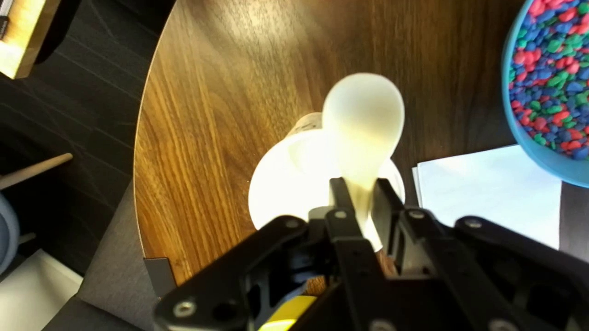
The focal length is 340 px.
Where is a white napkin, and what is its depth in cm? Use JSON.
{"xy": [489, 184], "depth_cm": 29.9}
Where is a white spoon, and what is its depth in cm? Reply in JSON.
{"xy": [362, 106], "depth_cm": 17.4}
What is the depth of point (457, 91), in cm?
27.4
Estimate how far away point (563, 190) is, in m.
0.297
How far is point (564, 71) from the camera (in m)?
0.229
